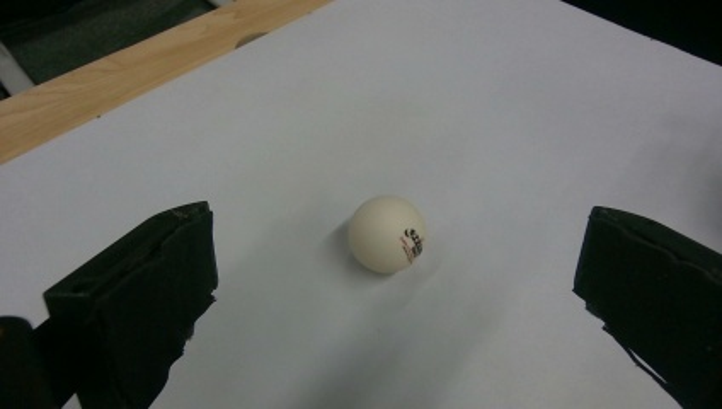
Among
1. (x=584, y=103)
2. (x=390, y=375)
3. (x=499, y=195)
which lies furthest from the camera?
(x=584, y=103)

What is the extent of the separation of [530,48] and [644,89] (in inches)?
3.83

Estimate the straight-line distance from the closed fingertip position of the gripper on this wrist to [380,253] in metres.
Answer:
0.069

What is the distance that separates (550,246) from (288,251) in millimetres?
153

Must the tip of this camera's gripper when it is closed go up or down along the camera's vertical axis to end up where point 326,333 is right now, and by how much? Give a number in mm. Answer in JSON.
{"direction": "down", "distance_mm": 56}

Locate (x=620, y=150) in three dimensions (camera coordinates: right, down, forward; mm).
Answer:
(186, -39, 263)

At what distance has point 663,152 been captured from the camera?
264 millimetres

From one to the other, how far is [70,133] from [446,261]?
0.261 m

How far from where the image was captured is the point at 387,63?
1.004ft

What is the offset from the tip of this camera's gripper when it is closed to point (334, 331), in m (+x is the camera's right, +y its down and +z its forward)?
(-0.023, 0.056, 0.071)

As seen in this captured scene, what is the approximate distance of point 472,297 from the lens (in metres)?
0.197

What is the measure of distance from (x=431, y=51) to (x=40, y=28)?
1.706 m

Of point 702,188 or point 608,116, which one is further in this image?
point 608,116

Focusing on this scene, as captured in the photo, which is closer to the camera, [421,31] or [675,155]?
[675,155]

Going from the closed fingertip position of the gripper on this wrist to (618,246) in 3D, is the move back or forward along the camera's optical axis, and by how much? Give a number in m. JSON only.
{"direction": "back", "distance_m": 0.043}

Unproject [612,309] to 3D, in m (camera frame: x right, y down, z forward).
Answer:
(0.049, 0.020, 0.071)

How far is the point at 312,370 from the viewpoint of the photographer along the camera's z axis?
17.3 centimetres

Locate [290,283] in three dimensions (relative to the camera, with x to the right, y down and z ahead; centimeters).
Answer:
(-3.8, 4.2, 19.7)

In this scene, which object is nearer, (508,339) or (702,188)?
(508,339)

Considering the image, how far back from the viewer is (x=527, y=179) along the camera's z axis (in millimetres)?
244

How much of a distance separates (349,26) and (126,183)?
228mm

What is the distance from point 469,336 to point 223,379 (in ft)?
0.393

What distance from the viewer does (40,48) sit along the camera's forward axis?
1291mm

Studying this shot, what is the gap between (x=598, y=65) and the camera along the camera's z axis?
318 mm

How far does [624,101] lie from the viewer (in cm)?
29.3

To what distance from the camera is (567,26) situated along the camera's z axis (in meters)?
0.350

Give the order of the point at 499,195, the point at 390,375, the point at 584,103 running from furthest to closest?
the point at 584,103 > the point at 499,195 > the point at 390,375
